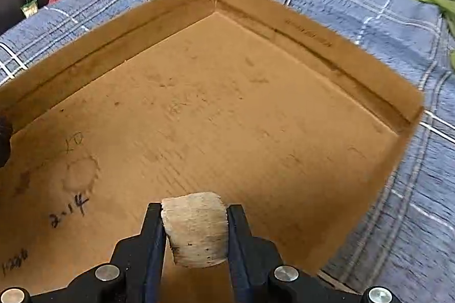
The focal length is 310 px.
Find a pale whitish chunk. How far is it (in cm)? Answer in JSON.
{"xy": [195, 219], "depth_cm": 10.6}
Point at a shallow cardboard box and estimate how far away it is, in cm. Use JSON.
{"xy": [206, 88], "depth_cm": 22.0}
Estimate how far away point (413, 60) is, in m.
0.210
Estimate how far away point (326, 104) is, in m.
0.204
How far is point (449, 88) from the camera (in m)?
0.199
